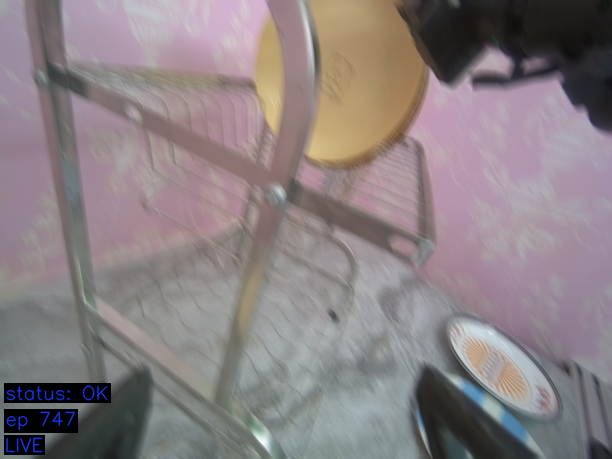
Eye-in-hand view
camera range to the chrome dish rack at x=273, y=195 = 5 in.
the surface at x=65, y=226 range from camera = 8 in.
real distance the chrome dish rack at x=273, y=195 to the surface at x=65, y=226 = 7 in.
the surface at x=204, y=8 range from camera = 16 in.
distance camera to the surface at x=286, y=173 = 5 in.
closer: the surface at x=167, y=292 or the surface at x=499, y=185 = The surface at x=167, y=292.
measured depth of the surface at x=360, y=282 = 26 in.
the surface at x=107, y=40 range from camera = 13 in.
